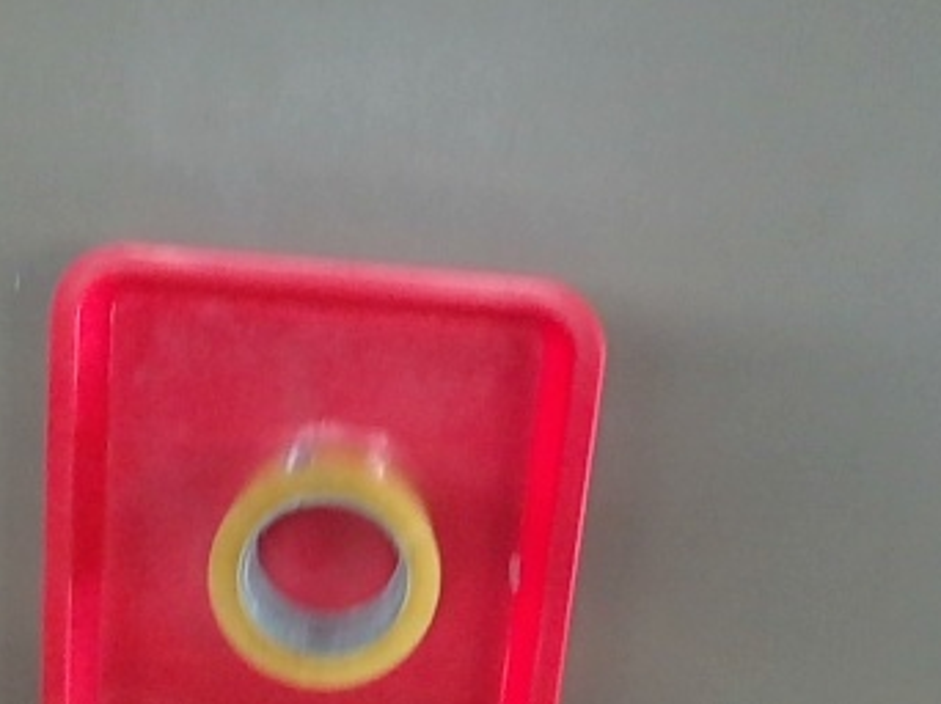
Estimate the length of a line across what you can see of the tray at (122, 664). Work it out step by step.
True size ~ 26.6 cm
Edges: (44, 551), (573, 597)
Size in the image = sqrt((573 - 44)**2 + (597 - 551)**2) = 531 px
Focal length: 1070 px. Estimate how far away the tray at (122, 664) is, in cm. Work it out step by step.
Depth = focal length * true size / size in the image = 1070 * 26.6 / 531 = 53.6 cm
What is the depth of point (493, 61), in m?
0.505
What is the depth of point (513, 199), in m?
0.518
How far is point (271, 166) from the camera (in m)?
0.517
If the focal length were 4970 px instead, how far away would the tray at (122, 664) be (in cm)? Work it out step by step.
Depth = focal length * true size / size in the image = 4970 * 26.6 / 531 = 249.0 cm
